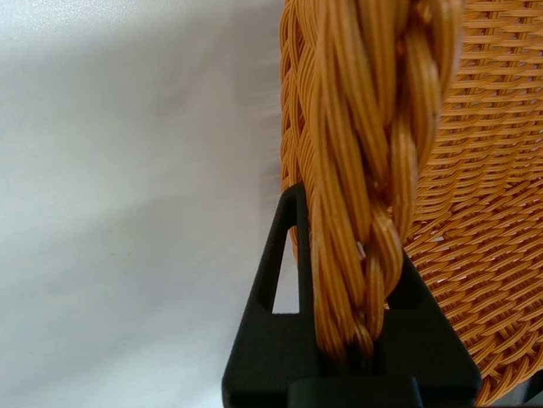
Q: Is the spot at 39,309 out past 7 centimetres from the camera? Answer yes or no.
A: Yes
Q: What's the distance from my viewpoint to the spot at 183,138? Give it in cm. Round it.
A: 15 centimetres
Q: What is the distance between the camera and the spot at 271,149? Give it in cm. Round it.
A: 17 centimetres
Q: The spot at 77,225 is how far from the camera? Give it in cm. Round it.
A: 14 centimetres
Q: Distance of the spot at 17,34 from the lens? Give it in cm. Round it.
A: 12 centimetres
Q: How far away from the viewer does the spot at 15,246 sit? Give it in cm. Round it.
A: 14 centimetres
